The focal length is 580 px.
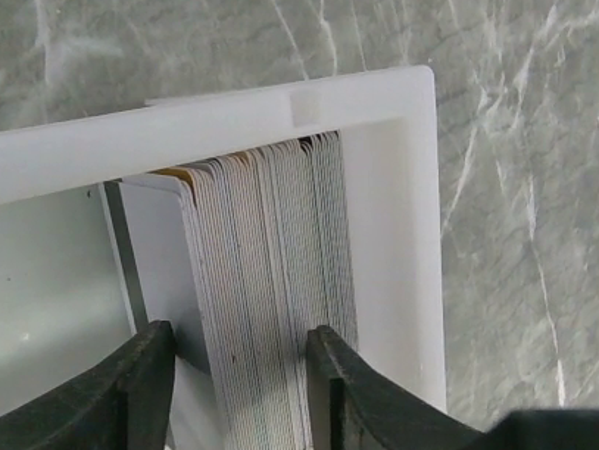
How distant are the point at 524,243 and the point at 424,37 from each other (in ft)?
0.381

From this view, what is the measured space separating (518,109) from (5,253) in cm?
22.1

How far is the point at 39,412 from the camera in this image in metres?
0.085

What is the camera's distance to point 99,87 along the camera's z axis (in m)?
0.168

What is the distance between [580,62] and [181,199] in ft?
0.772

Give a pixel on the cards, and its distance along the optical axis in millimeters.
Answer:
(267, 299), 146 millimeters

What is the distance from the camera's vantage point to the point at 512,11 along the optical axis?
10.13 inches

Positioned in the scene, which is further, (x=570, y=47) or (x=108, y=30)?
(x=570, y=47)

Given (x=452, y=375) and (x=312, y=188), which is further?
(x=452, y=375)

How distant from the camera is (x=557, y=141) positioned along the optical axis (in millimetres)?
288

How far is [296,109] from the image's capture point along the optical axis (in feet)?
0.444

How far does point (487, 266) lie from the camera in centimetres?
27.6

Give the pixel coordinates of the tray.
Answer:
(77, 159)

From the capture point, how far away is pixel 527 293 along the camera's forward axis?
0.296m

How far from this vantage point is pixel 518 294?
29.2 centimetres

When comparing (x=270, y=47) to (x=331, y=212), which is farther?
(x=270, y=47)

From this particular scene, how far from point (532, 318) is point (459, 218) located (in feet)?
0.268

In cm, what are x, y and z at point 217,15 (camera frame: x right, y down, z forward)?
(-2.6, -6.6, 18.4)

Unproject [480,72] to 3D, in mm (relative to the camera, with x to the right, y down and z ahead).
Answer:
(76, -64, 252)
